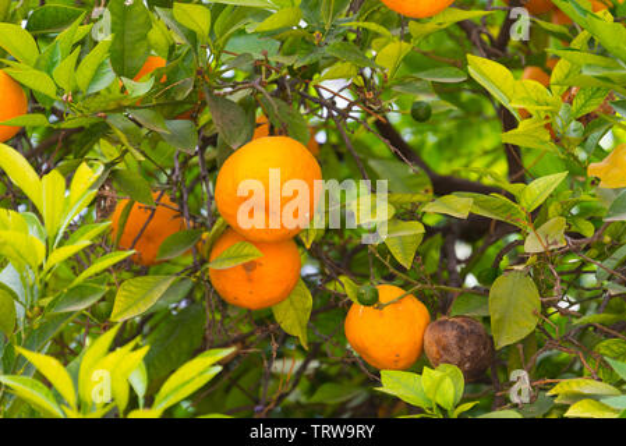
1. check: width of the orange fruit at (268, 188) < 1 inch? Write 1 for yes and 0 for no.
0
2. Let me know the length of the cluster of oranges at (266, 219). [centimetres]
It's 12.4 centimetres long.
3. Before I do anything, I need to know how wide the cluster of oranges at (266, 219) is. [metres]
Somewhere near 0.065 metres.
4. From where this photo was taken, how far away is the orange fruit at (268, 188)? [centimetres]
I'd say 84.2 centimetres.
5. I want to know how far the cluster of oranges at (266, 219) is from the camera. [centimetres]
Depth: 85.8 centimetres.
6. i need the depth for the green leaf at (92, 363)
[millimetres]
The depth is 695 millimetres.
